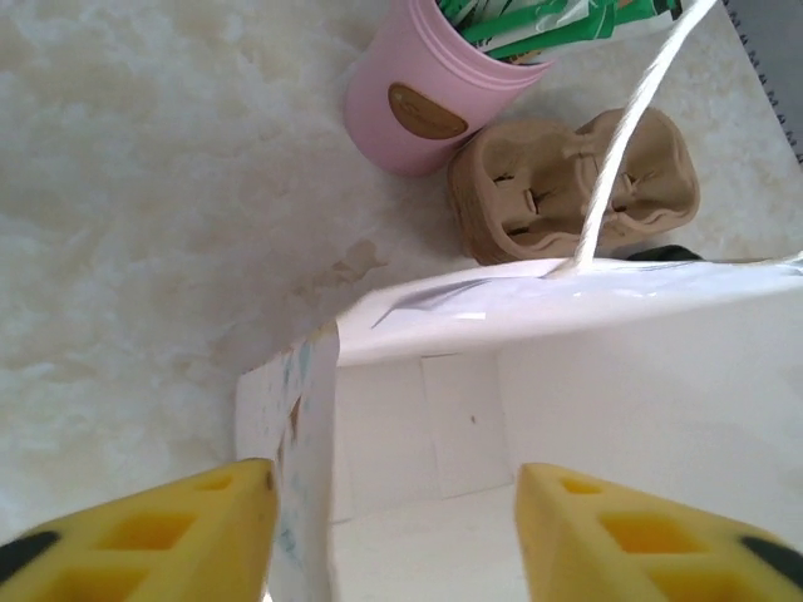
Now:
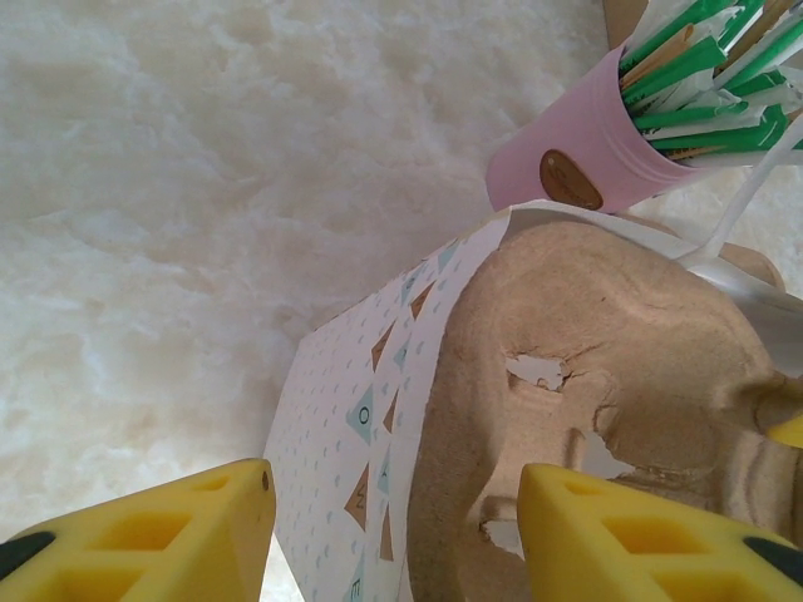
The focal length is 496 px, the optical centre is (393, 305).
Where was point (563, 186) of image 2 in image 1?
[420, 119]
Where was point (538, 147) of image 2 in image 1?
[381, 83]
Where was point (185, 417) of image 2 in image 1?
hidden
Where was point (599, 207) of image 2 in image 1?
[465, 130]
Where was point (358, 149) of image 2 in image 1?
[191, 150]
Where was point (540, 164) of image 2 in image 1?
[389, 102]
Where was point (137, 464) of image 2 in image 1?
hidden
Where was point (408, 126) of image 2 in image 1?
[237, 98]
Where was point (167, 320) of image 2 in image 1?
[58, 423]
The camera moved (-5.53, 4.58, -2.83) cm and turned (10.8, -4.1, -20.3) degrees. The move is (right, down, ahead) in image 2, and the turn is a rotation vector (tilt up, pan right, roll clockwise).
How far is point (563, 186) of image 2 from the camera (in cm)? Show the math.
In image 1: (420, 119)
Lens distortion: small
Corrected for the turn = (420, 119) rotated by (-10.8, 4.1, 20.3) degrees = (498, 242)
Disparity in x = 498 - 563 = -65 px
Pixels from centre = 498 - 393 = 105 px
Depth = (focal length * move right - pixels from centre * move ahead) / disparity = (496 * (-5.53) - 105 * (-2.83)) / (-65) = (-2742.88 - (-297.15)) / (-65) = -2445.73 / (-65) = 37.6 cm
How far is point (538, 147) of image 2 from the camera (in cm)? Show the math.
In image 1: (381, 83)
Lens distortion: small
Corrected for the turn = (381, 83) rotated by (-10.8, 4.1, 20.3) degrees = (473, 200)
Disparity in x = 473 - 538 = -65 px
Pixels from centre = 473 - 393 = 80 px
Depth = (focal length * move right - pixels from centre * move ahead) / disparity = (496 * (-5.53) - 80 * (-2.83)) / (-65) = (-2742.88 - (-226.4)) / (-65) = -2516.48 / (-65) = 38.7 cm
